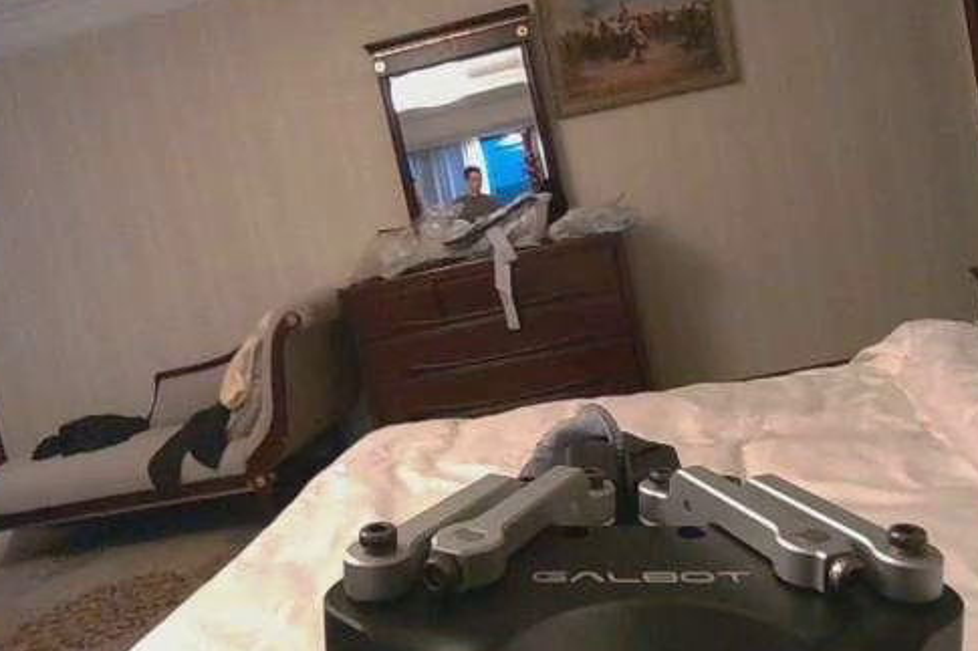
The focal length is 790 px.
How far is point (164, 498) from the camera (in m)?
3.10
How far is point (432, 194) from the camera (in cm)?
359.5
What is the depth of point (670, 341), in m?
3.62
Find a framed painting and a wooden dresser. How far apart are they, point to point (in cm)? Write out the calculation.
Framed painting: pixel (636, 29), depth: about 346.9 cm
Wooden dresser: pixel (438, 351), depth: about 320.6 cm
Difference across the image: about 161.7 cm
Depth difference = 346.9 - 320.6 = 26.3 cm
Distance = sqrt(difference across the image^2 + depth difference^2) = sqrt(161.7^2 + 26.3^2) = 163.8 cm
